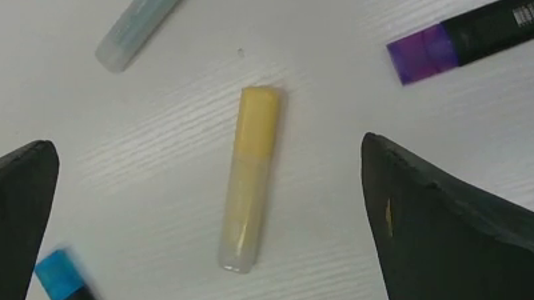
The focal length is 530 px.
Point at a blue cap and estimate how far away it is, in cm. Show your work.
Position in the image: (58, 274)
Edges: (48, 256), (70, 295)
Size in the image = √((70 - 48)² + (295 - 256)²) = 45 px
Actual size ≈ 3.2 cm
Distance from the camera = focal length · actual size / size in the image = 530 · 3.2 / 45 = 37.7 cm
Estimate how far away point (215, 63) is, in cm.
34.8
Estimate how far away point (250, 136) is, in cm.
32.4
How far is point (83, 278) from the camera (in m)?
0.38
